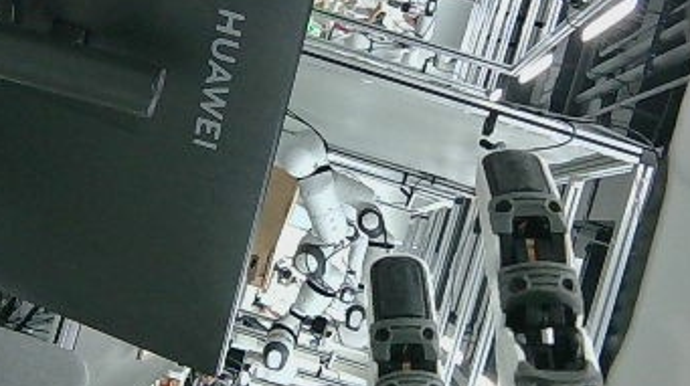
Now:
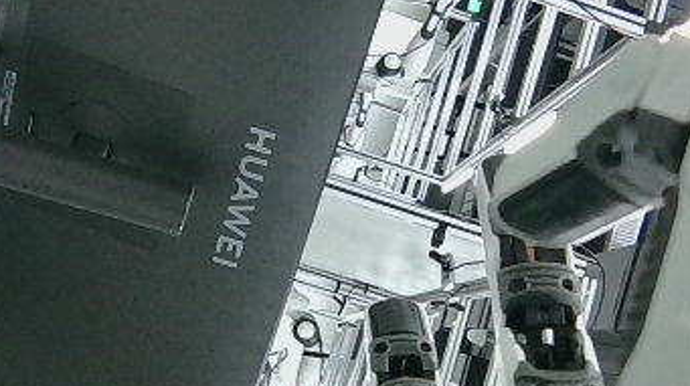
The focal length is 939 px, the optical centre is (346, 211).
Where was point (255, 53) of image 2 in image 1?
out of view
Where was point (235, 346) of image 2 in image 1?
[221, 226]
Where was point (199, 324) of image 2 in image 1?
[185, 205]
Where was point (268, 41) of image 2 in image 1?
out of view
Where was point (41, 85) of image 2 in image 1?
out of view
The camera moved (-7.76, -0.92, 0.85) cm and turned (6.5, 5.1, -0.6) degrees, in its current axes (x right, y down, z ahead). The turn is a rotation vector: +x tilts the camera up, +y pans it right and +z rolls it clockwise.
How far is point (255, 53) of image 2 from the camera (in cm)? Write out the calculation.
Same point in image 1: out of view, so can't triangulate
Depth by eye ≈ 61.3 cm
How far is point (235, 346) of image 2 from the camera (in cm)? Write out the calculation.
Same point in image 1: (221, 226)
Lens distortion: small
Corrected for the turn = (221, 226) rotated by (-6.5, -5.1, 0.6) degrees = (132, 333)
Parallax in x = 132 - 235 = -103 px
Pixels from centre = 132 - 346 = -214 px
Depth = (focal length * move right - pixels from centre * move ahead) / parallax = (939 * (-7.76) - (-214) * 0.85) / (-103) = (-7286.64 - (-181.9)) / (-103) = -7104.74 / (-103) = 69.0 cm
